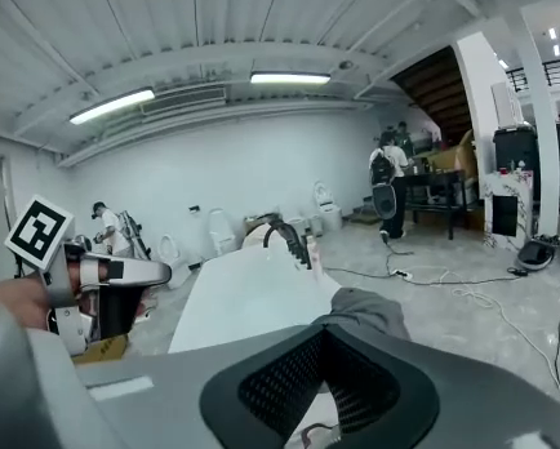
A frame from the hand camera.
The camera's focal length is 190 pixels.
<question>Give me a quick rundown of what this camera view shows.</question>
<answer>A fisheye view of a workshop-like room with a long pale table, a hand-held gripper device at the left, white toilets along the back wall and a few people in the background.</answer>
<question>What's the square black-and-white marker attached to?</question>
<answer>The gripper device on the left</answer>
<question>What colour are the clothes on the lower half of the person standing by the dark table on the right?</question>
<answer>They are black.</answer>
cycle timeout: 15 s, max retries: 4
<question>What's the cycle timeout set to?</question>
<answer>The cycle timeout is 15 s.</answer>
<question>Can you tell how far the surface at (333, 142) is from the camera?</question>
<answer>~3.98 m</answer>
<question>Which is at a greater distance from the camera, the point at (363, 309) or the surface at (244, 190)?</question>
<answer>the surface at (244, 190)</answer>
